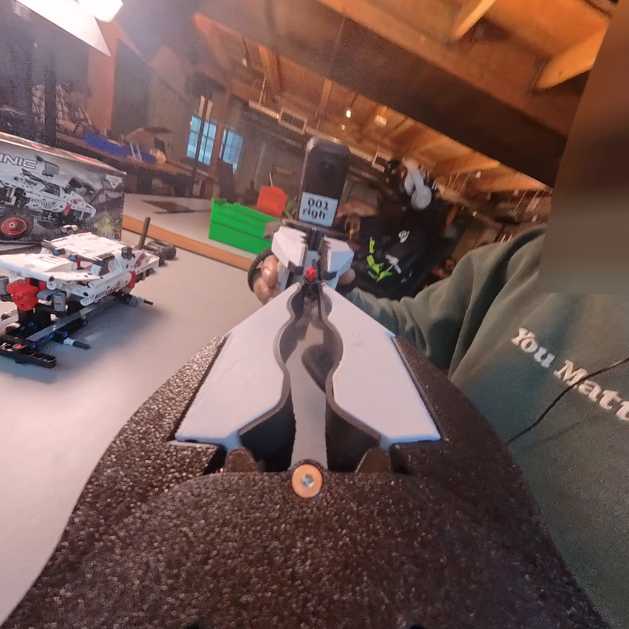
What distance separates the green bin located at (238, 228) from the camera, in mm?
729
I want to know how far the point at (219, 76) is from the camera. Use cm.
447.4
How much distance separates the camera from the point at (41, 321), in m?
0.255
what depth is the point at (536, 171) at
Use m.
3.824
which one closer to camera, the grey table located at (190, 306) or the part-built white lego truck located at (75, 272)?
part-built white lego truck
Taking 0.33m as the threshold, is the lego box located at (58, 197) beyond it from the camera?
Yes
